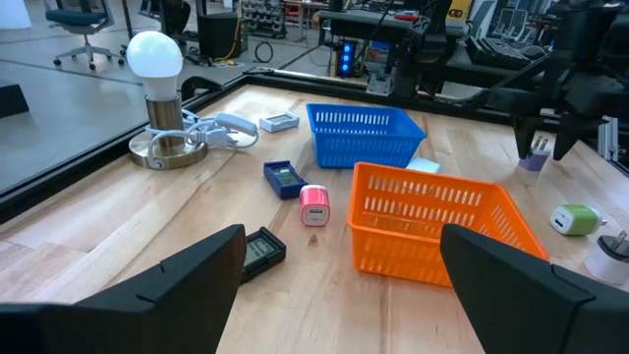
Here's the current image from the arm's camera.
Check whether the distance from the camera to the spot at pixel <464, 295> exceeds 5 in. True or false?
false
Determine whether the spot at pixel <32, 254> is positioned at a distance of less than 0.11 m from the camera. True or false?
false
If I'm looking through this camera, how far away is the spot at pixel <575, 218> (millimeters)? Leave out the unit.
343
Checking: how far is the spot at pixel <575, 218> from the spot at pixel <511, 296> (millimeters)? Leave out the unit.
358
